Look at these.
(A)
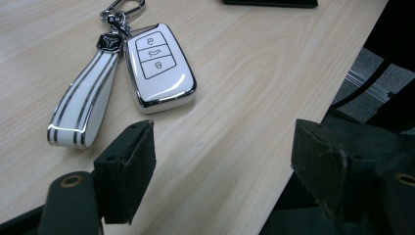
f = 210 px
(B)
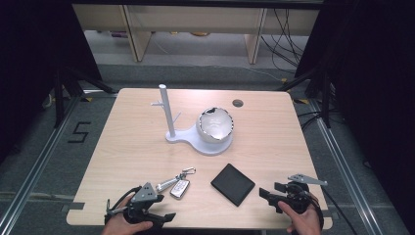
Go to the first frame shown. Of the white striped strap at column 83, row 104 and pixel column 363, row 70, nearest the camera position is the white striped strap at column 83, row 104.
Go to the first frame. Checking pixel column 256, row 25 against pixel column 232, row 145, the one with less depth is pixel column 232, row 145.
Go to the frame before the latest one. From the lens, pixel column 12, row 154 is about 11.2 centimetres away.
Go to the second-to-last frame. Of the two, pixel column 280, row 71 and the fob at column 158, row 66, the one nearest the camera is the fob at column 158, row 66.
